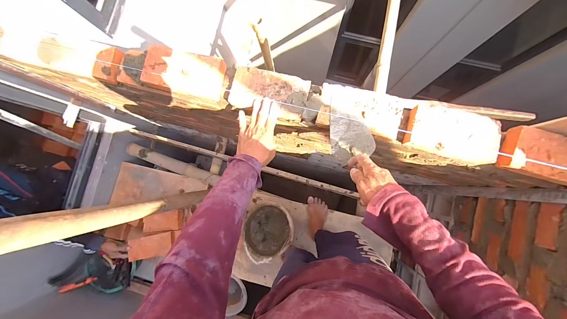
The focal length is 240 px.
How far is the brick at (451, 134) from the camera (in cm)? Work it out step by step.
Edges: (408, 121), (499, 146)
Actual size ~ 22.2 cm
Apparent size = sqrt((499 - 408)**2 + (146 - 121)**2) = 94 px
Depth = focal length * actual size / apparent size = 240 * 22.2 / 94 = 56.7 cm
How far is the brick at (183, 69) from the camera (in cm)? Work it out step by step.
Edges: (144, 62), (224, 80)
Actual size ~ 21.1 cm
Apparent size = sqrt((224 - 144)**2 + (80 - 62)**2) = 82 px
Depth = focal length * actual size / apparent size = 240 * 21.1 / 82 = 61.8 cm
